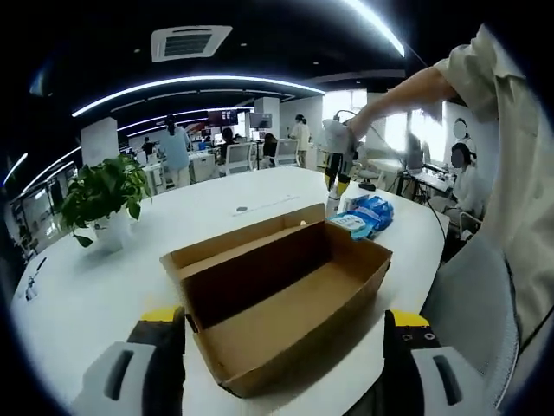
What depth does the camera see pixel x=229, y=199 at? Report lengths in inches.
28.7 in
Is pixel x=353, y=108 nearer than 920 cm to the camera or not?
Yes
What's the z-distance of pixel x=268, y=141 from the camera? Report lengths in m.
3.068 m
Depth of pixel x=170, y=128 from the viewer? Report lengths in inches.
77.3 in
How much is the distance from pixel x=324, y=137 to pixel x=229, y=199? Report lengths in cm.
49.5 cm
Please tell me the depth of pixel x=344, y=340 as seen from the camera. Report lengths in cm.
22.0 cm
